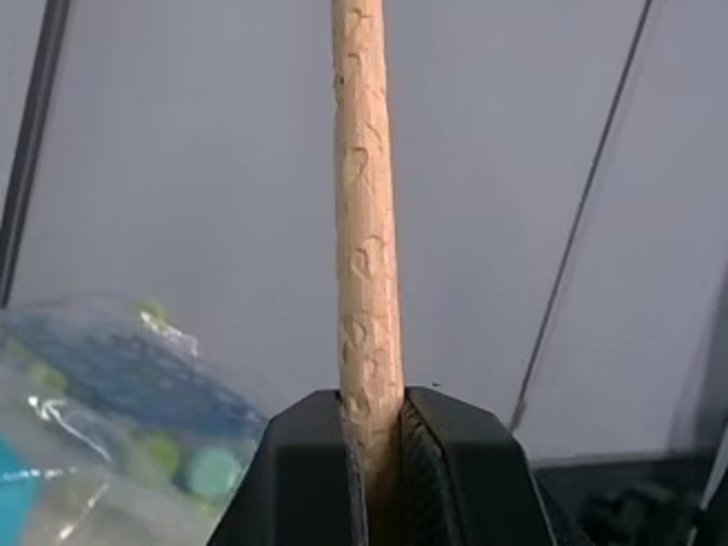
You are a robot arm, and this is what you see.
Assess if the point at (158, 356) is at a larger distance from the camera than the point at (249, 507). yes
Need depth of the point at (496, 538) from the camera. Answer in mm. 66
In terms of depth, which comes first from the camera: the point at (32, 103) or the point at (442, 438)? point at (442, 438)
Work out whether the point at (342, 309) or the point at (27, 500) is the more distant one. point at (27, 500)
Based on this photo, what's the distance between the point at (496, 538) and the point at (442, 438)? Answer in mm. 12
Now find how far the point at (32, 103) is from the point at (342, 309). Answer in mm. 915
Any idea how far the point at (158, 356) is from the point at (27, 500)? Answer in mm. 265
